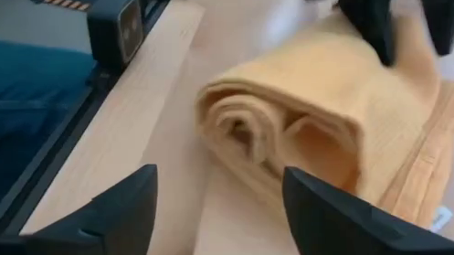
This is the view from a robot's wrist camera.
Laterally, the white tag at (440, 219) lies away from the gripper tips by 14.8 centimeters right.
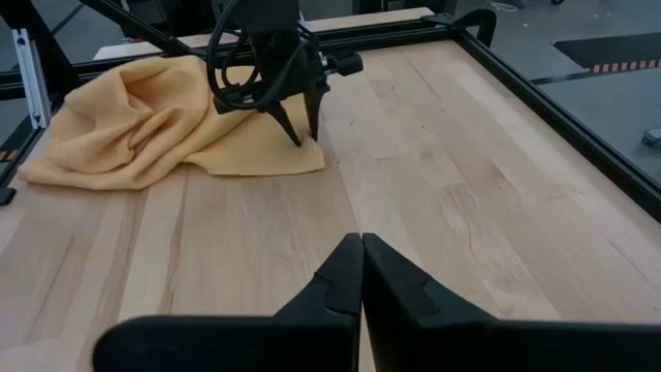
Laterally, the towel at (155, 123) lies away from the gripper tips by 24.1 centimeters left.
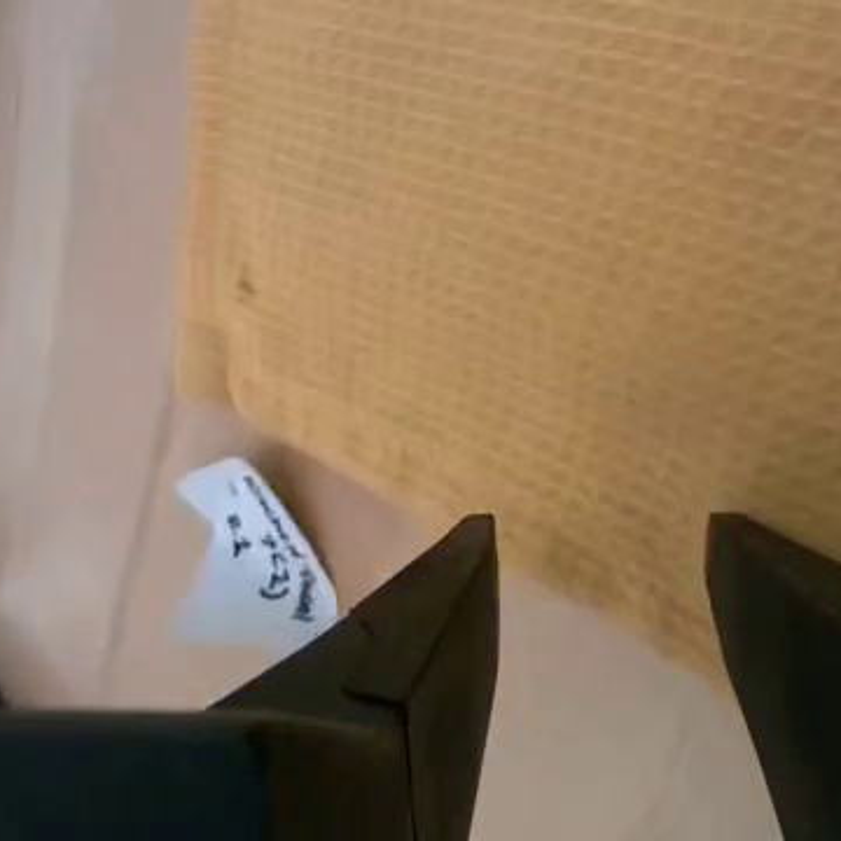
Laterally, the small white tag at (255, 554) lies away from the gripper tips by 7.2 centimeters left.
